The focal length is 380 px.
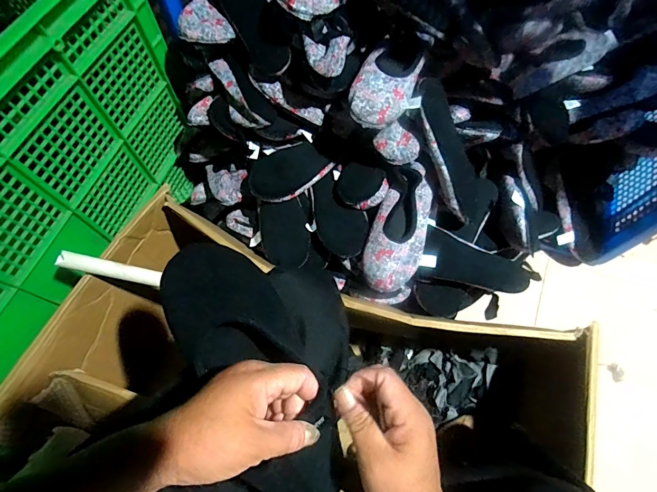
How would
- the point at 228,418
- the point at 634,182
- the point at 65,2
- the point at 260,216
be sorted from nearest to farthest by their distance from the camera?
the point at 228,418
the point at 65,2
the point at 260,216
the point at 634,182

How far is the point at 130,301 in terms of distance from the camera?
2.231 ft

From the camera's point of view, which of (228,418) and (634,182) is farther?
(634,182)

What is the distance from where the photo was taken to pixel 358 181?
2.302 feet

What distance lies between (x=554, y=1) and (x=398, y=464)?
89.1 cm

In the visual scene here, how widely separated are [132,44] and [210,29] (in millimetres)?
140

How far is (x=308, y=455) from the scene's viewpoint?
29.7cm

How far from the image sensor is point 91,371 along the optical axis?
0.639 m

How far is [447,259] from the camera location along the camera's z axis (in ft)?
2.260

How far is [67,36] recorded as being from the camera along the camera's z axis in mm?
535

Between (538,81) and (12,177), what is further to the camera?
(538,81)

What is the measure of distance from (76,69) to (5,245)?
27.9 centimetres

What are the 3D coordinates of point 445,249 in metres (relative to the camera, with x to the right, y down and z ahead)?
(0.215, 0.006, 0.690)

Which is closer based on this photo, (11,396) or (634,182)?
(11,396)

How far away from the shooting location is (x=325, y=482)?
0.309 meters

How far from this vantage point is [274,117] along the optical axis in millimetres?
699

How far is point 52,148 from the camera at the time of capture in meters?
0.569

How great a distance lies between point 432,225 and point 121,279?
1.764 ft

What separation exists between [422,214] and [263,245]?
0.984 ft

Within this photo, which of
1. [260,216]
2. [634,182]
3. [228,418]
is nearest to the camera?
[228,418]

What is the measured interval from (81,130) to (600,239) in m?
1.081

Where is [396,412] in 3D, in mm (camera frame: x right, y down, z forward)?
(51, 125, 282)

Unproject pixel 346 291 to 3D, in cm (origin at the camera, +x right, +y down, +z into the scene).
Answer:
(3.2, 8.2, 68.1)
